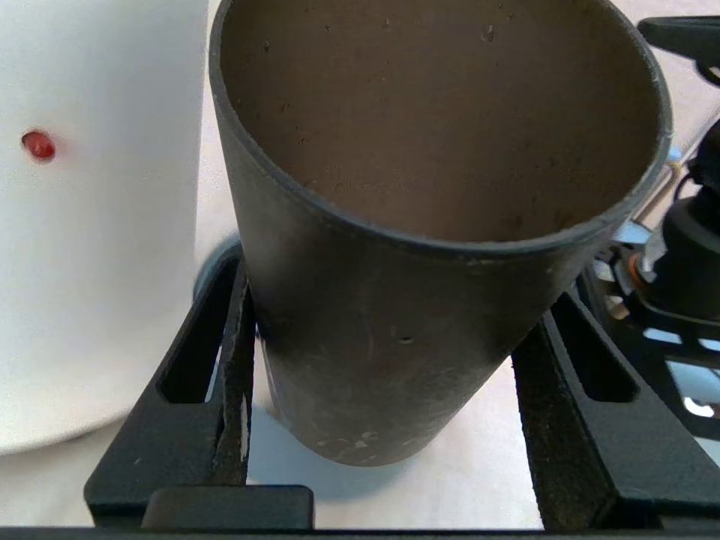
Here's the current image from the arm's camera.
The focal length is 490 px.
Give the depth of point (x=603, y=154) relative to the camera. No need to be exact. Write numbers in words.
Eleven centimetres.
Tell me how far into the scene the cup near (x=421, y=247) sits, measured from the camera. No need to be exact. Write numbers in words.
Seven centimetres.
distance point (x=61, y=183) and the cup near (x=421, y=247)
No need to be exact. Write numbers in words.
Nine centimetres.
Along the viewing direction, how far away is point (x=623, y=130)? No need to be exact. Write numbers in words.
Eleven centimetres.
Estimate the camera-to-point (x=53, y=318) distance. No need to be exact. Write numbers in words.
Fourteen centimetres.
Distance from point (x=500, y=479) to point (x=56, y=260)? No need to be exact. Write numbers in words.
Twenty-one centimetres.
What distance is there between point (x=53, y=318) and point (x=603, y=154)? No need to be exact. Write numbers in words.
Sixteen centimetres.
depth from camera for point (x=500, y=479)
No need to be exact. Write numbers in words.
Twenty-four centimetres.
